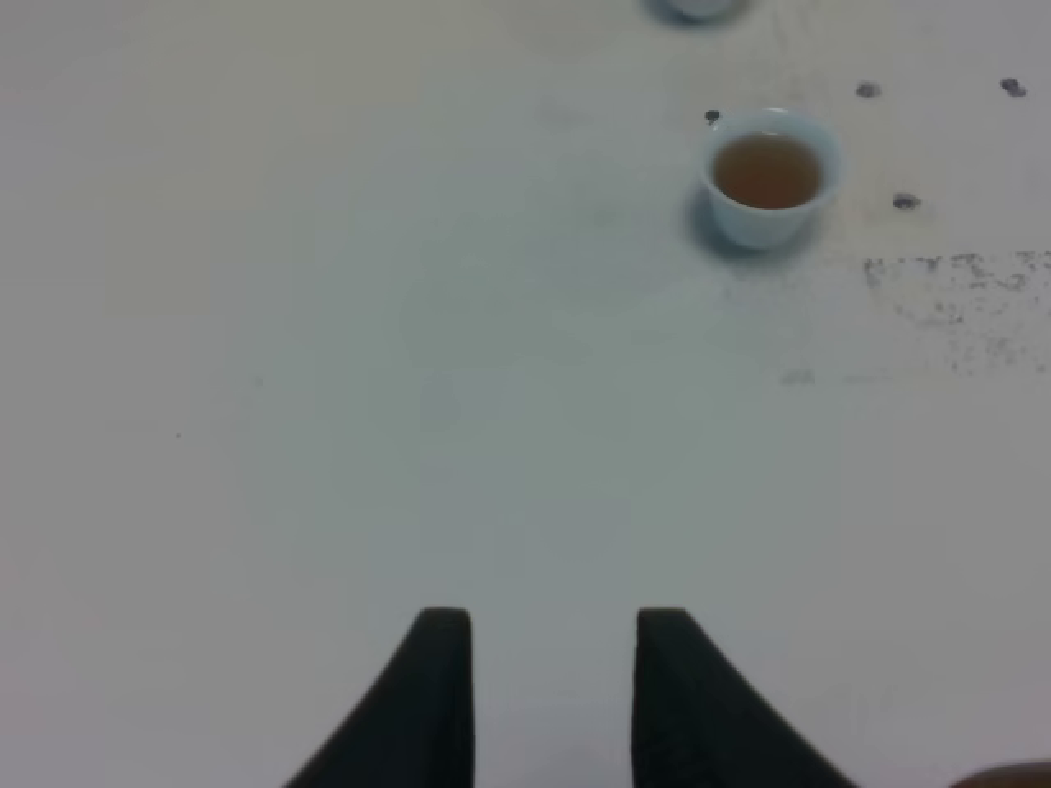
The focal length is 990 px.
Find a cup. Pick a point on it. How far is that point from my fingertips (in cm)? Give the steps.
Where the fingertips would meet: pixel (562, 642), depth ~ 12.4 cm
Cup: pixel (752, 229), depth ~ 40.4 cm
Ahead = object depth - fingertip depth = 40.4 - 12.4 = 28.0 cm
Right of the fingertips ~ 8.5 cm
Down from the fingertips ~ -9.9 cm
Distance = sqrt(ahead**2 + right**2 + down**2) = sqrt(28.0**2 + 8.5**2 + (-9.9)**2) = 30.9 cm
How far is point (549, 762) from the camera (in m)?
0.320
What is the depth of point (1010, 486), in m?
0.362
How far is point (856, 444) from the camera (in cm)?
37.4
